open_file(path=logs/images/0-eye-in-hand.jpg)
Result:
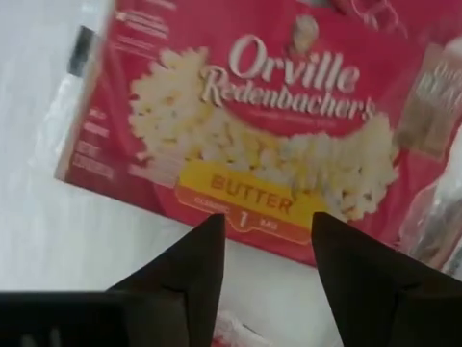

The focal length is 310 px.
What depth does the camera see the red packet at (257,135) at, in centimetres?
about 12.5cm
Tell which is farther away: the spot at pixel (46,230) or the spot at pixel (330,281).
the spot at pixel (46,230)
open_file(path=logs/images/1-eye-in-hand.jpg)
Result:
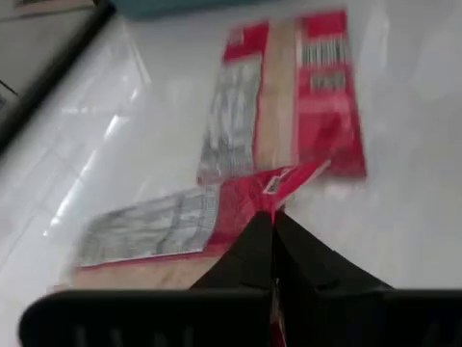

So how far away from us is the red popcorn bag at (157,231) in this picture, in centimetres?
about 18.3cm
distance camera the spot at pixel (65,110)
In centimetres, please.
about 30.9cm
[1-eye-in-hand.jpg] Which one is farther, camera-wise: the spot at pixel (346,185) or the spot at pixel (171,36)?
the spot at pixel (171,36)
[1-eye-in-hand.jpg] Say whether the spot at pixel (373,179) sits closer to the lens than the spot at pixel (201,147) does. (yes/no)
yes
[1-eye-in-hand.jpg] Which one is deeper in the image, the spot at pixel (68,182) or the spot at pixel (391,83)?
the spot at pixel (68,182)
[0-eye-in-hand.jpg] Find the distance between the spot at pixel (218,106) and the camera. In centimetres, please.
about 12.5cm
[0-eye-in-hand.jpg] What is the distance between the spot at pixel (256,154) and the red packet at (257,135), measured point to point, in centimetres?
about 0.8cm
